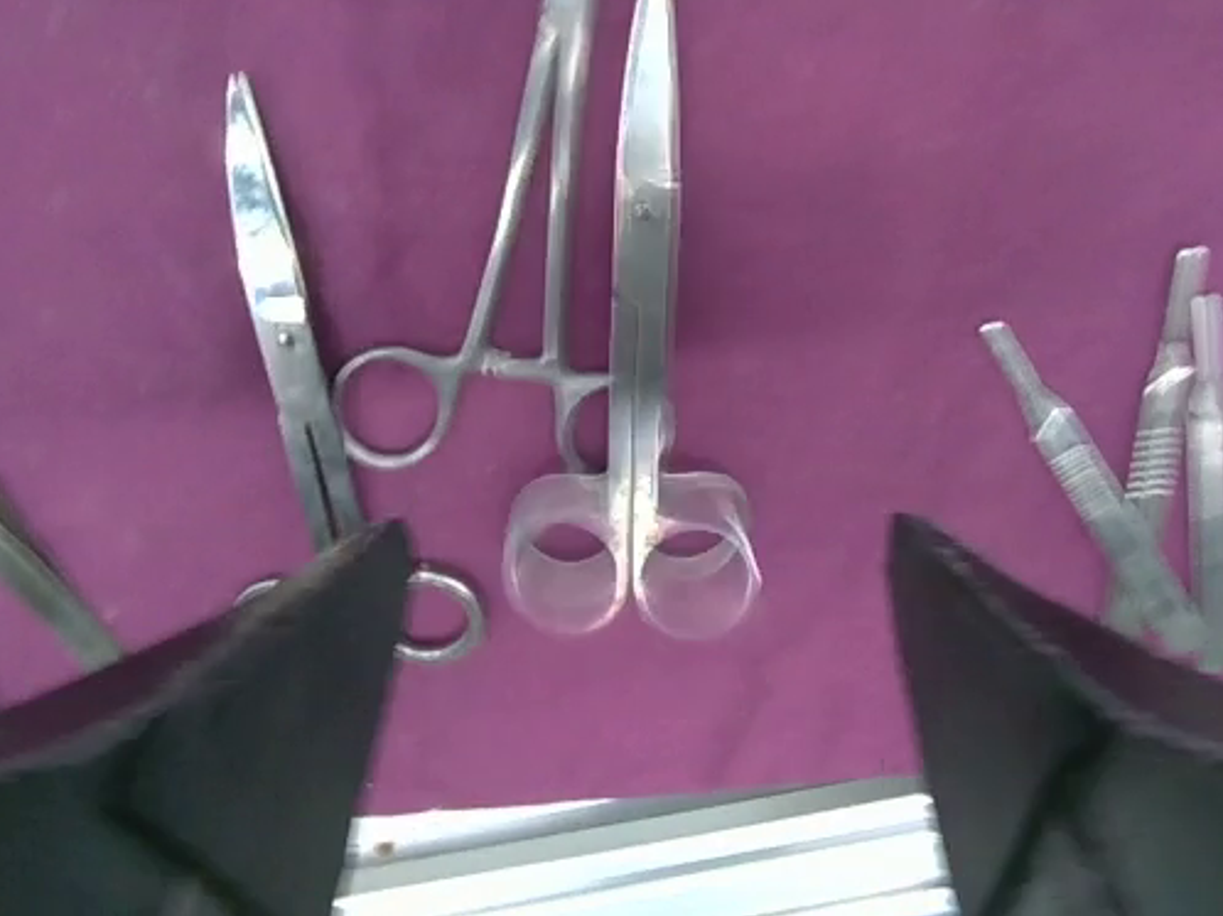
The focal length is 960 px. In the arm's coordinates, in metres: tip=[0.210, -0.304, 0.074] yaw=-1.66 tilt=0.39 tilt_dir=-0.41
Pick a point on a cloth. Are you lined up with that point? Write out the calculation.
Cloth: pixel (1027, 35)
Spot straight below the gripper: (624, 363)
Offset right in the image ≈ 0.078 m
Offset up in the image ≈ 0.065 m
Image right, in the arm's axes = (cos(yaw), sin(yaw)) = (cos(-1.66), sin(-1.66)) = (-0.089, -0.996)
Image up, in the arm's axes = (-sin(yaw), cos(yaw)) = (0.996, -0.089)
Move = offset right * image right + offset up * image up = 0.078 * (-0.089, -0.996) + 0.065 * (0.996, -0.089) = (0.058, -0.083) m
Goal = tip + move = (0.210, -0.304) + (0.058, -0.083) = (0.268, -0.387) m
Length of the move = sqrt(0.058^2 + (-0.083)^2) = 0.101 m
Lined up (within 0.02 m)? 0.101 >= 0.02, so no
